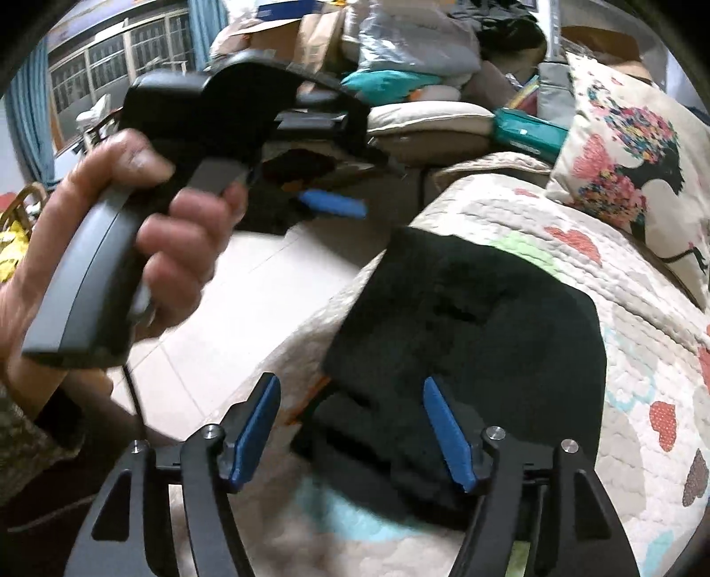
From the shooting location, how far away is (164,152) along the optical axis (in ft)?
0.279

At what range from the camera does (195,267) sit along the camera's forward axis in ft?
0.276

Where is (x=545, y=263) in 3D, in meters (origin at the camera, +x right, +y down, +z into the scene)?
(0.220, -0.048, 0.250)

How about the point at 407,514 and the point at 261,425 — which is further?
the point at 407,514

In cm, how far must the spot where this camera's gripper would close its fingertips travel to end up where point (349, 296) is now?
16.2

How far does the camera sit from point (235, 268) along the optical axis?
2.814ft

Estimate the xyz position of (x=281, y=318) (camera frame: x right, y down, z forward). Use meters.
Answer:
(-0.182, 0.034, 0.699)

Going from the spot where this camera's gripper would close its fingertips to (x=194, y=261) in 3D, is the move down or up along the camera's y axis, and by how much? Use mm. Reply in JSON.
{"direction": "up", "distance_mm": 52}

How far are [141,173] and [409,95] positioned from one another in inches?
25.10

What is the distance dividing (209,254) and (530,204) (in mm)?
416

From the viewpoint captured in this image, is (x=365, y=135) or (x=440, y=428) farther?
(x=365, y=135)

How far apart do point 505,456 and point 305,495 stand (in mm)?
132

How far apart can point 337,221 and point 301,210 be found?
823mm

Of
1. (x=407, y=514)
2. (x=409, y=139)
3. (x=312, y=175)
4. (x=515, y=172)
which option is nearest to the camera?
(x=407, y=514)

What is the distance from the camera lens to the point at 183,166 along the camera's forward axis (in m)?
0.089

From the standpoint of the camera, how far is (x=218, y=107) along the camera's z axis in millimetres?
87

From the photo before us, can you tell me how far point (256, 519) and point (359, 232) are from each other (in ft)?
2.928

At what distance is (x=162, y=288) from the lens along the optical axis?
0.240ft

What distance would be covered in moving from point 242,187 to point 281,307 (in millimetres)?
637

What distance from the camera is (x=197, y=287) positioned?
0.087m

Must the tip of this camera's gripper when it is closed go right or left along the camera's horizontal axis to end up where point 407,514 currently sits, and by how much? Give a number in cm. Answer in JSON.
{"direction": "right", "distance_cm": 3.2}

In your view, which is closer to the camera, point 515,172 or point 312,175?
point 515,172

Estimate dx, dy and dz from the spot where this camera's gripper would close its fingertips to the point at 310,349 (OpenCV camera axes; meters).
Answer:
(-0.037, 0.002, 0.109)

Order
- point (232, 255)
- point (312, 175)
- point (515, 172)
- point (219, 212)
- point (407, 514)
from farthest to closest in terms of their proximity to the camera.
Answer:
point (312, 175), point (232, 255), point (515, 172), point (407, 514), point (219, 212)

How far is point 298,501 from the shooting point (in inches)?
5.42

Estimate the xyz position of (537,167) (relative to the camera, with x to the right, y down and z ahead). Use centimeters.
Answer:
(34.8, -25.9, 37.4)

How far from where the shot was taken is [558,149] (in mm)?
331
